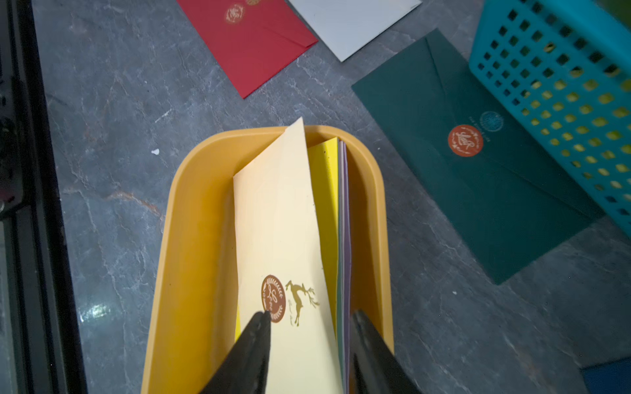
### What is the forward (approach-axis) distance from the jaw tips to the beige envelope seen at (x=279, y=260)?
That'd be 2.7 inches.

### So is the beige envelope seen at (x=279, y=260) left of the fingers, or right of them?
Hmm, left.

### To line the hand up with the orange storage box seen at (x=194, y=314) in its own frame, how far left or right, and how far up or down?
Go 3.9 inches to the left and 3.1 inches down.

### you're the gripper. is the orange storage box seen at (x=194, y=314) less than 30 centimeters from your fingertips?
Yep

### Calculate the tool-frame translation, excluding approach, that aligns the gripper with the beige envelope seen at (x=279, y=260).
To center the beige envelope seen at (x=279, y=260) on the tool axis, the gripper moves 1.0 inches to the left and 1.2 inches down.

